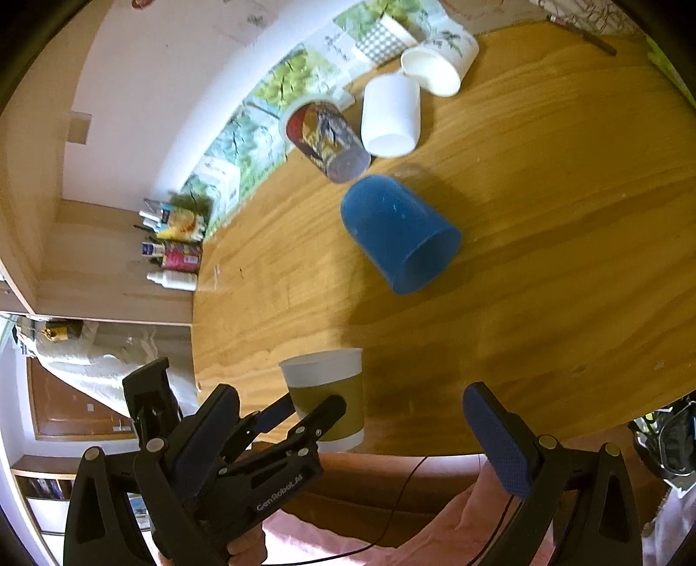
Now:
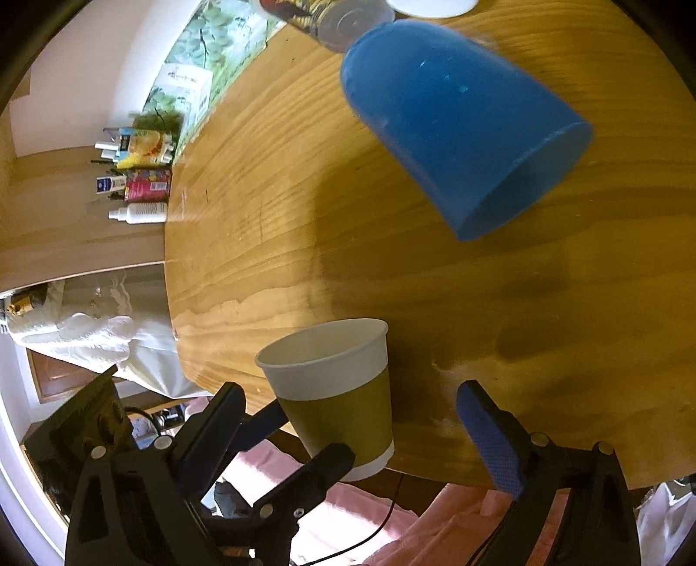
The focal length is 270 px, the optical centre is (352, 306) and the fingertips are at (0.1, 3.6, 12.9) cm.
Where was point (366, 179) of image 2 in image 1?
[357, 266]
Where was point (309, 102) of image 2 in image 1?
[321, 214]
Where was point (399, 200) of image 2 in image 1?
[375, 277]
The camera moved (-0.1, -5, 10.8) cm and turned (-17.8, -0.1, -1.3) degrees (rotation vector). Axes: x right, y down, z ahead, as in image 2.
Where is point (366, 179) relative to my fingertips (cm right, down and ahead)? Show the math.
In image 1: (357, 266)
Lens distortion: small
Corrected for the turn = (357, 266) rotated by (17.8, 0.1, 1.3) degrees = (360, 173)
Parallax in x = 360 - 366 = -6 px, too small to triangulate
Depth: about 15.0 cm
Right of the camera: about 0.9 cm
Down from the camera: about -7.7 cm
Offset = (right, down, depth) - fingertips = (0.9, -7.7, 15.0) - (0.1, 3.6, 12.9) = (0.8, -11.3, 2.1) cm
If I closed now, would that point be between the fingertips? no
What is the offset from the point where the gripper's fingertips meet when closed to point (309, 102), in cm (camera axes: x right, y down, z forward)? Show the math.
In image 1: (321, 214)
Lens distortion: too large to triangulate
Depth: about 16.5 cm
Right of the camera: about -3.3 cm
Down from the camera: about -16.0 cm
Offset = (right, down, depth) - fingertips = (-3.3, -16.0, 16.5) - (0.1, 3.6, 12.9) = (-3.4, -19.6, 3.6) cm
If I closed now, would that point be between the fingertips? no
